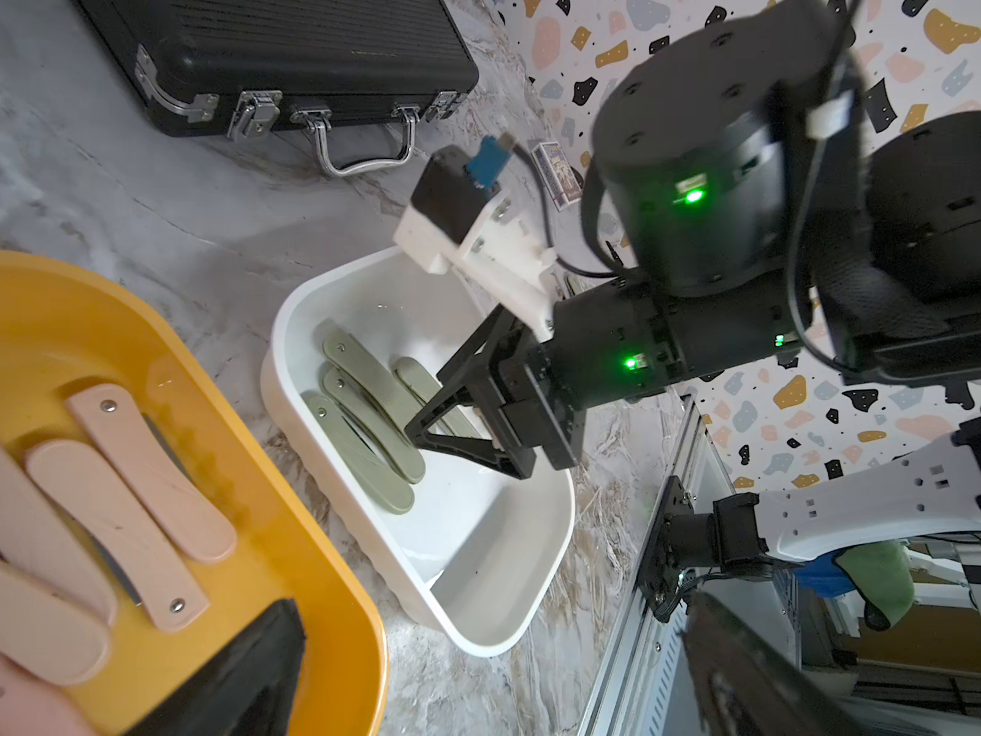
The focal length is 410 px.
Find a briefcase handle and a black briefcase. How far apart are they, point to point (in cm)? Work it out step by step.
Briefcase handle: pixel (311, 116), depth ≈ 29.5 cm
Black briefcase: pixel (241, 70), depth ≈ 23.6 cm
Gap in the image plane ≈ 1.7 cm
Depth gap = 29.5 − 23.6 = 5.9 cm
Straight-line distance = √(gap in the image plane² + depth gap²) = √(1.7² + 5.9²) = 6.1 cm
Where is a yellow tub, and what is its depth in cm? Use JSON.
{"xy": [24, 328], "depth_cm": 17.4}
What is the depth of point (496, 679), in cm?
32.3
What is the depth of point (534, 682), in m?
0.35
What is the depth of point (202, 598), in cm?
20.3
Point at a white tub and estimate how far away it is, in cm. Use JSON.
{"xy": [466, 558], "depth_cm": 32.5}
